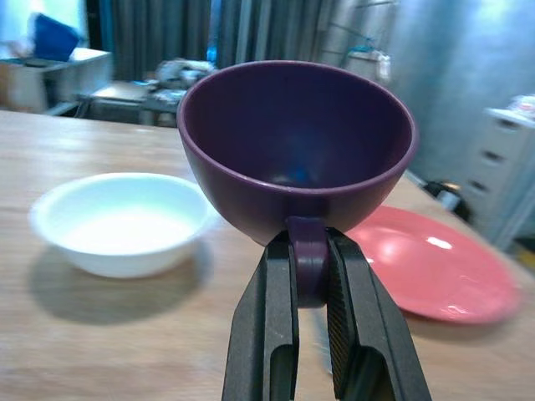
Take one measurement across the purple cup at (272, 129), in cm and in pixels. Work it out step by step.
Real size ≈ 8.6 cm
Opposite edges: (204, 78), (375, 207)
Size in pixels = √((375 − 204)² + (207 − 78)²) = 214 px
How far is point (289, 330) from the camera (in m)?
0.07
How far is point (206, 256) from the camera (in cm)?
34.5
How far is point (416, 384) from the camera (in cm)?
6.2
